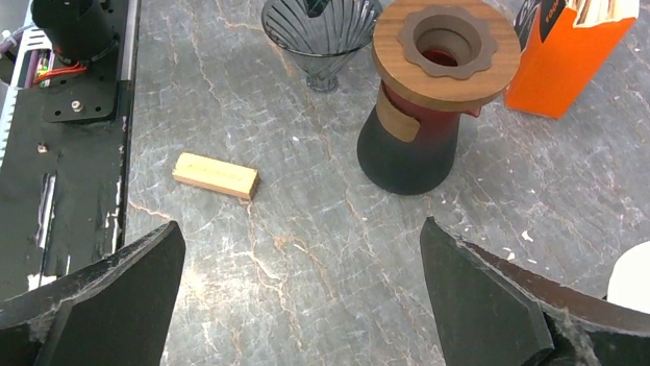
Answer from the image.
Please say distance from gripper finger tip until the round wooden collar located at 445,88. (in centimeters) Roughly is fine. Answer in JSON. -> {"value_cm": 18}
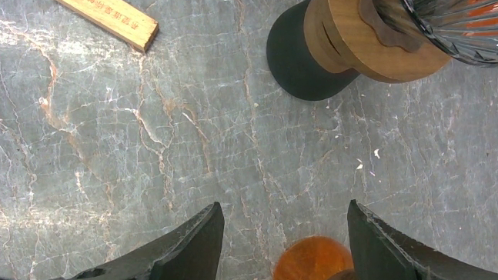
Please say distance from gripper finger tip until the small wooden block located at 91,1. (in centimeters) Roughly is fine. Answer in JSON. -> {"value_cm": 23}
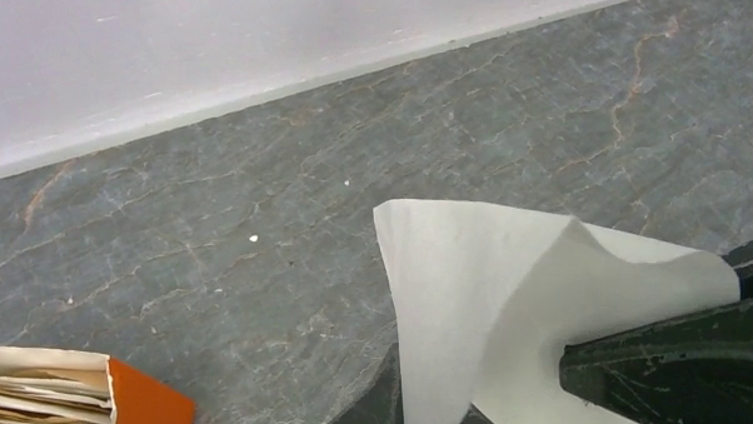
Please say distance from gripper finger tip until the orange box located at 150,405. (in centimeters) Roughly is fine. Answer in JSON. -> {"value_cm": 26}
